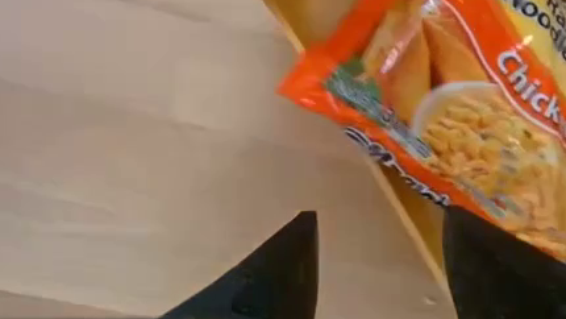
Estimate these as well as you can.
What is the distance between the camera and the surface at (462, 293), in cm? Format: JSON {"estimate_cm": 8.7}
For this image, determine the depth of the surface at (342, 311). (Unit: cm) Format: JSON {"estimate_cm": 20.6}
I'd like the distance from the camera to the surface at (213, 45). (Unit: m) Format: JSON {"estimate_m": 0.201}
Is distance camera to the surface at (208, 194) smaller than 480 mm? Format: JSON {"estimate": true}
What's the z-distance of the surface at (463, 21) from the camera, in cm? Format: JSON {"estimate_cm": 14.5}
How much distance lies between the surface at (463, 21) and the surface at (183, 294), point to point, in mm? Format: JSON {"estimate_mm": 170}
